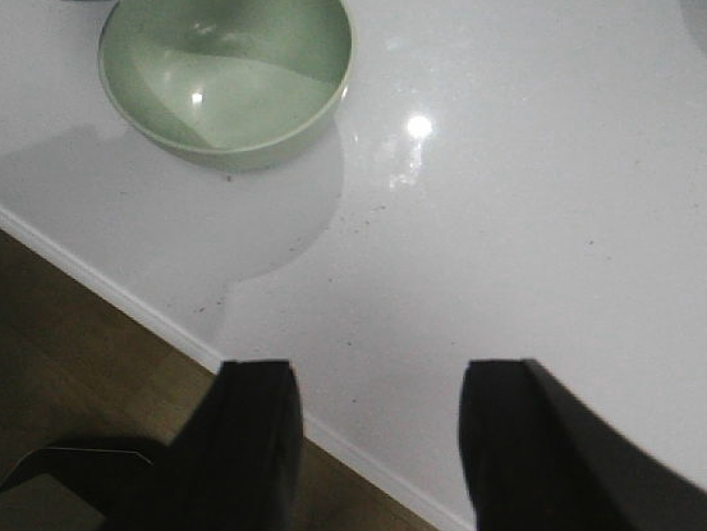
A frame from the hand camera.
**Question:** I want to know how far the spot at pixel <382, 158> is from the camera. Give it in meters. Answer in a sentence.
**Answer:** The spot at pixel <382, 158> sits 0.370 m from the camera.

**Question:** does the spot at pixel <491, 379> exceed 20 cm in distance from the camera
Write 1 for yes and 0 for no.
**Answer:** 0

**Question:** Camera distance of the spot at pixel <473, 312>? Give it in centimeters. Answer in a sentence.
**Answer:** The spot at pixel <473, 312> sits 33.9 cm from the camera.

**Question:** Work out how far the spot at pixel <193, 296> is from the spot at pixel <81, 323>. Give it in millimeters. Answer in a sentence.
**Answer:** From the spot at pixel <193, 296> to the spot at pixel <81, 323> it is 759 mm.

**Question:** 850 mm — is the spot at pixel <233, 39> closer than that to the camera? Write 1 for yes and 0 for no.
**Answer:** 1

